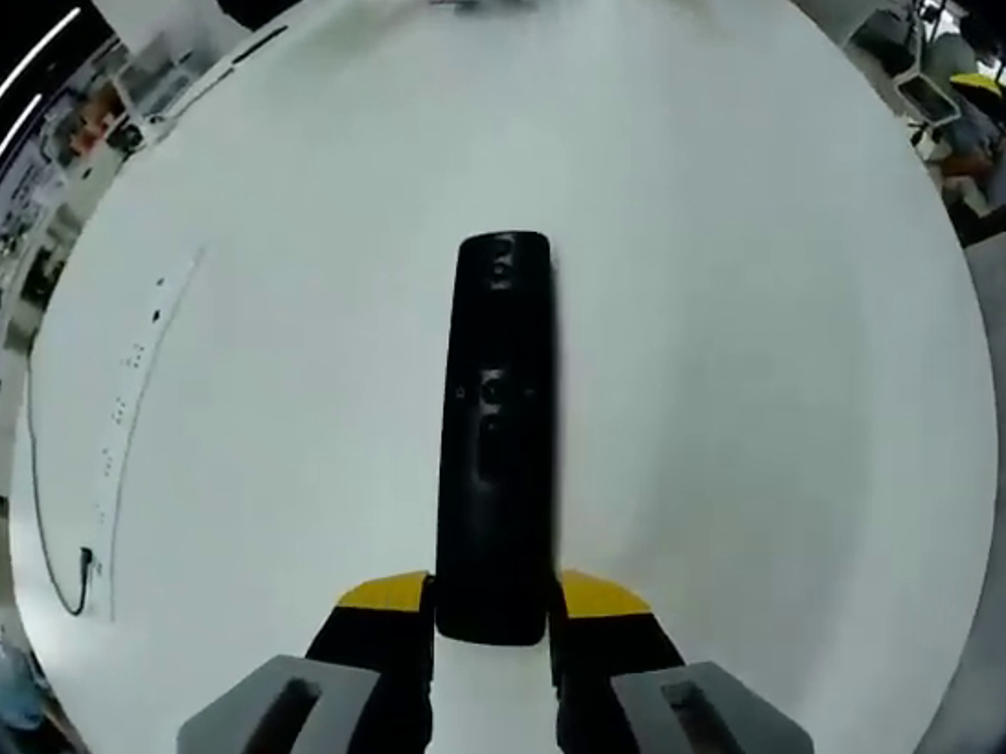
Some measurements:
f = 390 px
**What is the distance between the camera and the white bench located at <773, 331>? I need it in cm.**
Somewhere near 13.5 centimetres.

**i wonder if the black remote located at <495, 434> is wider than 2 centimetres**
Yes

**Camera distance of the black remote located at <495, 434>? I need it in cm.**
It's about 11.9 centimetres away.

